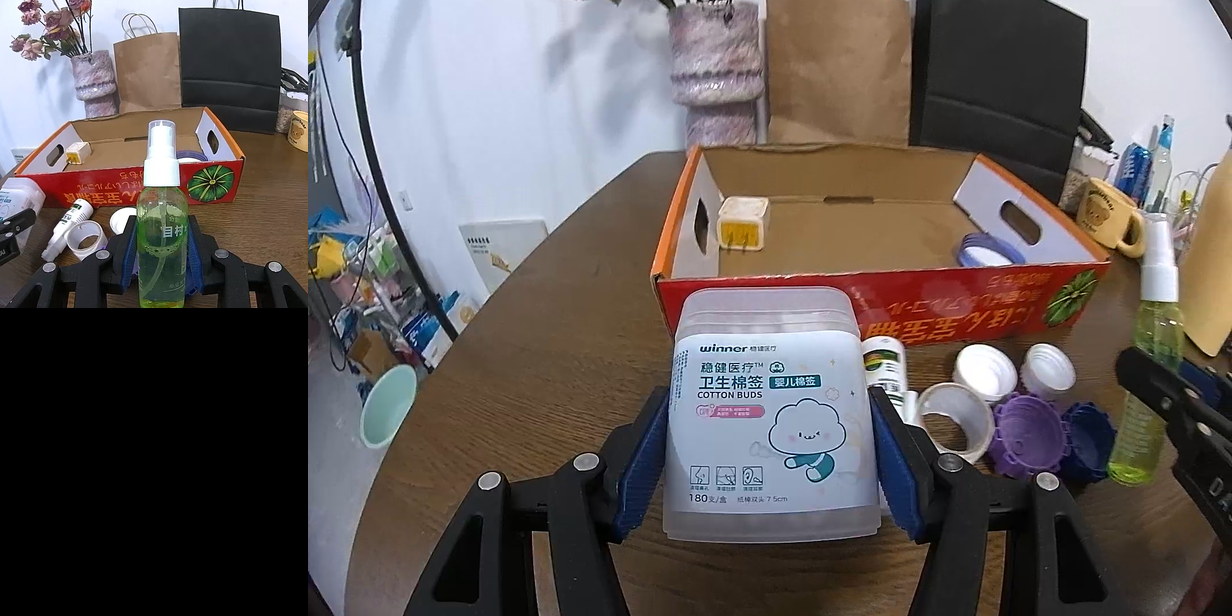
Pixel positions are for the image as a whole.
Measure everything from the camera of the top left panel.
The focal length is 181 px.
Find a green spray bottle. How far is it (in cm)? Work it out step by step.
Location: (162, 238)
Edge pixels: (136, 217), (187, 217)
Size in the image = 187 - 136 = 51 px
Physical size: about 2.9 cm
Distance from the camera = focal length * physical size / size in the image = 181 * 2.9 / 51 = 10.3 cm
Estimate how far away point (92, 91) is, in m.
0.460
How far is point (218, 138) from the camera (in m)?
0.281
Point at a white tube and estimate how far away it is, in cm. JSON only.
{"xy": [67, 226], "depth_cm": 18.4}
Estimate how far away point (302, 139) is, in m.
0.321
